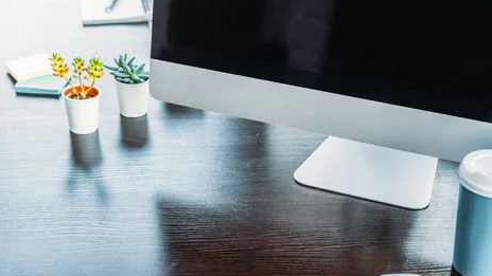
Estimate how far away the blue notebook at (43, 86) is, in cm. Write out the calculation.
Endpoints: (13, 85), (66, 85)
Real span ≈ 9.8 cm
Span in pixels = 66 − 13 = 53 px
Focal length ≈ 690 px
Depth = focal length × real span / span in pixels = 690 × 9.8 / 53 = 127.6 cm
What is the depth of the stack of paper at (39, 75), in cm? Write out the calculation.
Endpoints: (5, 63), (66, 84)
Real span ≈ 12.3 cm
Span in pixels = √((66 − 5)² + (84 − 63)²) = 65 px
Depth = focal length × real span / span in pixels = 690 × 12.3 / 65 = 130.6 cm
